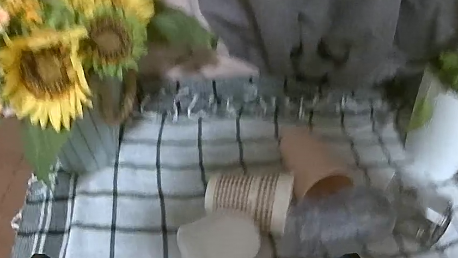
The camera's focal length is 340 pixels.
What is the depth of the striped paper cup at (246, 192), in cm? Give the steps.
Real size ≈ 9.4 cm
Edge pixels: (209, 181), (290, 206)
Size in the image = sqrt((290 - 209)^2 + (206 - 181)^2) = 85 px
Depth = focal length * real size / size in the image = 340 * 9.4 / 85 = 37.6 cm
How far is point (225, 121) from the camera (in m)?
0.528
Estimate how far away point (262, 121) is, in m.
0.527
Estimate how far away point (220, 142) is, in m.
0.496
